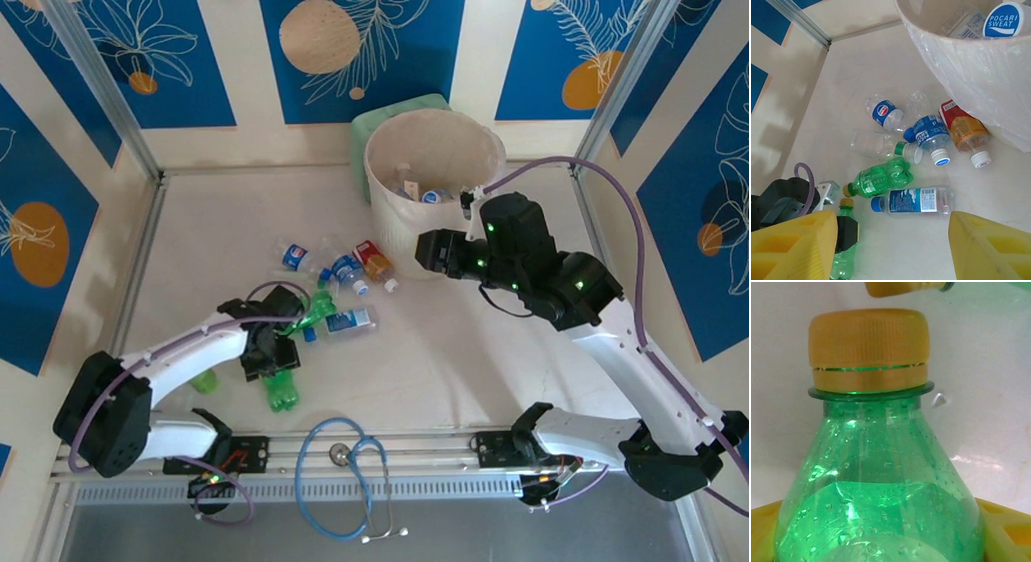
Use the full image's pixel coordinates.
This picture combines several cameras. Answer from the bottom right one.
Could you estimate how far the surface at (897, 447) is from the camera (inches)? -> Its depth is about 2.7 in.
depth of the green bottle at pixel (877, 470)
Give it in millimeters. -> It's roughly 65 mm from the lens.
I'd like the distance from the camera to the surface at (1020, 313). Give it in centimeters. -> The camera is 8.9 cm from the surface at (1020, 313).
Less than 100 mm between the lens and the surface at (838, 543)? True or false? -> true
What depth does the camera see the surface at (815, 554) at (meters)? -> Estimated at 0.060 m.
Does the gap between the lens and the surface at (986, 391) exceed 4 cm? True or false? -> true
